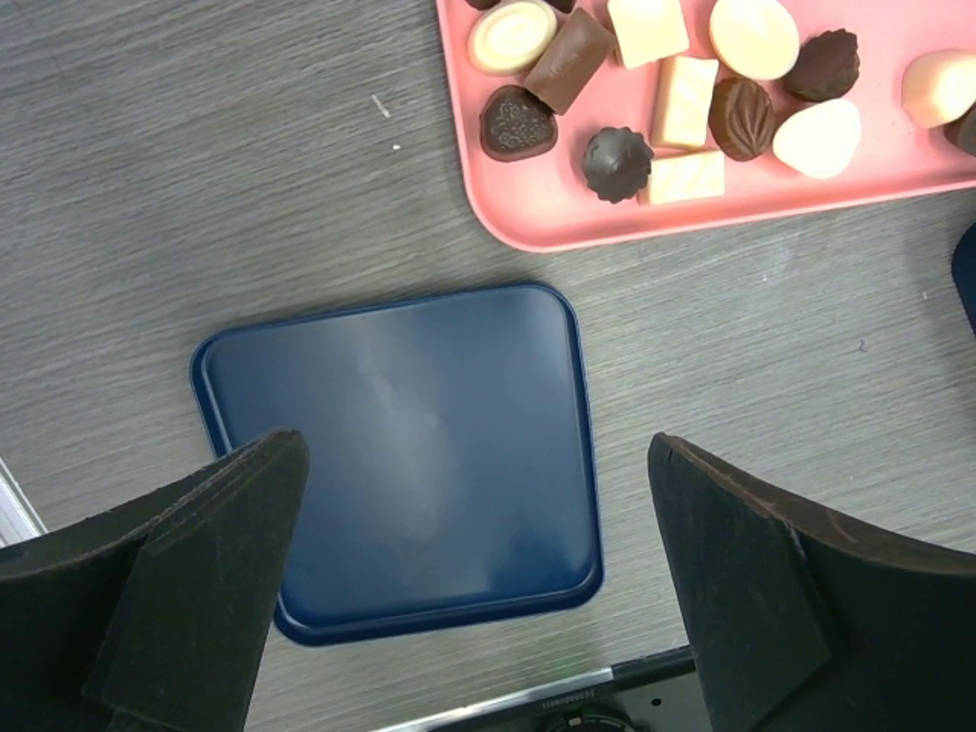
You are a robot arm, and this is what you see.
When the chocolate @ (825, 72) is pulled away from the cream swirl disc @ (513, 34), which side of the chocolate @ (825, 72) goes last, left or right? left
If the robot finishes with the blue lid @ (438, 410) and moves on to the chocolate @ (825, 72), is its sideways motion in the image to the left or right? right
